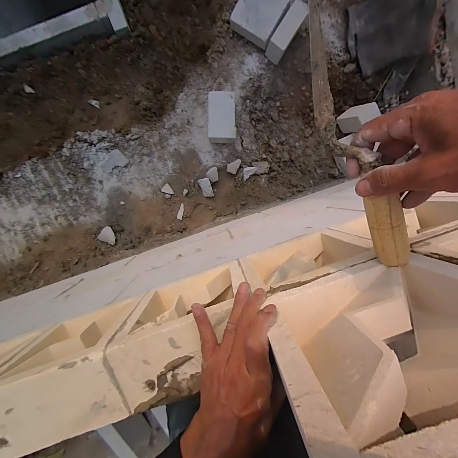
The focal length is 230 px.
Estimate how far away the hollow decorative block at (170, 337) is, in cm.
36.7
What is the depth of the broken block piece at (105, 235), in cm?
101.2
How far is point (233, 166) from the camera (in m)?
1.033
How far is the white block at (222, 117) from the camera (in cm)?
94.7
